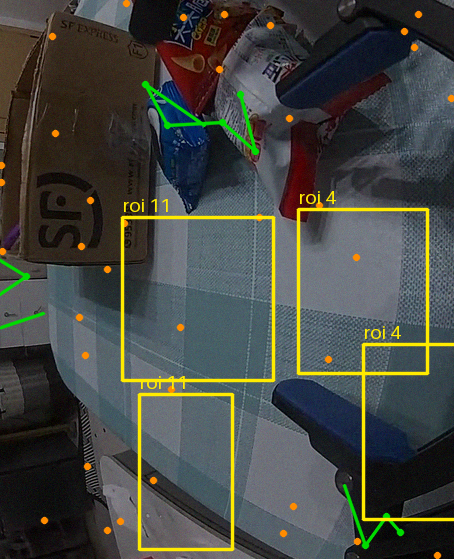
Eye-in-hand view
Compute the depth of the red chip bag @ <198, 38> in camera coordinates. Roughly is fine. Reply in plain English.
The z-distance from the camera to the red chip bag @ <198, 38> is 14 cm.

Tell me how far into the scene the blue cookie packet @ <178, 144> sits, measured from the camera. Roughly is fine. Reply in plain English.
The photo places the blue cookie packet @ <178, 144> at a depth of 17 cm.

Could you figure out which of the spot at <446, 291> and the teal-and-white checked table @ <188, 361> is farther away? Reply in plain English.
Depth comparison of the spot at <446, 291> and the teal-and-white checked table @ <188, 361>: the farther is the teal-and-white checked table @ <188, 361>.

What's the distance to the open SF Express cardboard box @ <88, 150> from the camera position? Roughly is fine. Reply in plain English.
In this image, the depth of the open SF Express cardboard box @ <88, 150> is roughly 21 cm.

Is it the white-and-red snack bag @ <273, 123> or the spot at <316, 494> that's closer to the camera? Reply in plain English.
For the white-and-red snack bag @ <273, 123> versus the spot at <316, 494>, closer to the camera is the white-and-red snack bag @ <273, 123>.

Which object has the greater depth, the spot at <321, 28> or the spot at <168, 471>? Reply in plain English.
Of the spot at <321, 28> and the spot at <168, 471>, the more distant from the viewpoint is the spot at <168, 471>.

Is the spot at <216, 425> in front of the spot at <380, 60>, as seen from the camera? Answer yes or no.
No

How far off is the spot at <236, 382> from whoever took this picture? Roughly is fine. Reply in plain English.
The depth of the spot at <236, 382> is 21 cm.

